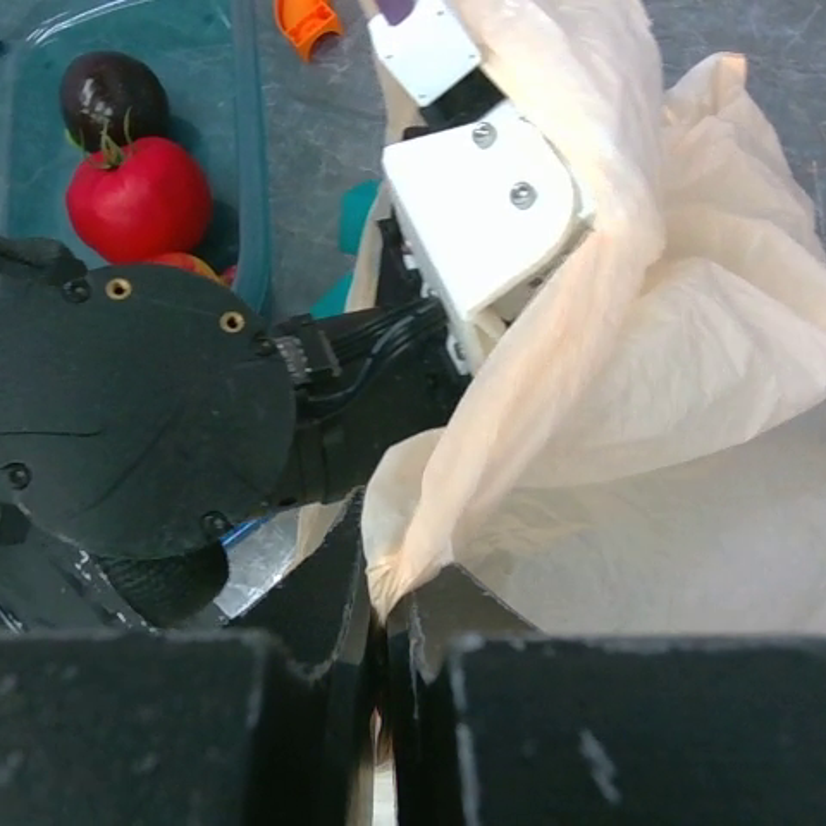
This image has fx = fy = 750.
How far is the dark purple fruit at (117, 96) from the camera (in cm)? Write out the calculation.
Real size ≈ 6.2 cm
Endpoints: (60, 108), (162, 88)
Size in pixels = √((162 − 60)² + (108 − 88)²) = 104 px
Distance = focal length × real size / size in pixels = 750 × 6.2 / 104 = 44.7 cm
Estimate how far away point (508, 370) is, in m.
0.12
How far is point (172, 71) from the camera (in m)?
0.51
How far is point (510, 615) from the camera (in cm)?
8.5
